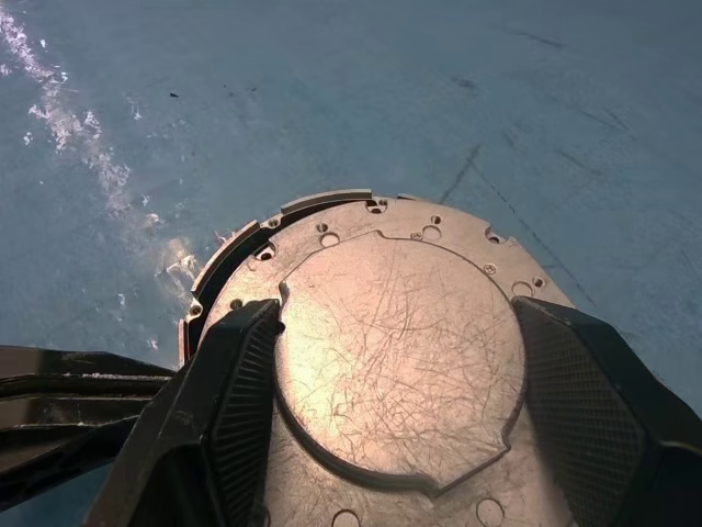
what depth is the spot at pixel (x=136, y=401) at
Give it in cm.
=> 9.9 centimeters
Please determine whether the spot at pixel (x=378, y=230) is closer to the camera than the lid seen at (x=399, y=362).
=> No
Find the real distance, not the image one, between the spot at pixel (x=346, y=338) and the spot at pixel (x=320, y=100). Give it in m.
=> 0.160 meters
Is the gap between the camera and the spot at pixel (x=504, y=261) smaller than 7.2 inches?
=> Yes
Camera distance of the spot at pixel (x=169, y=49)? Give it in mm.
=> 243 millimeters
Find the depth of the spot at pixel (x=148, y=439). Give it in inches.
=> 2.4 inches
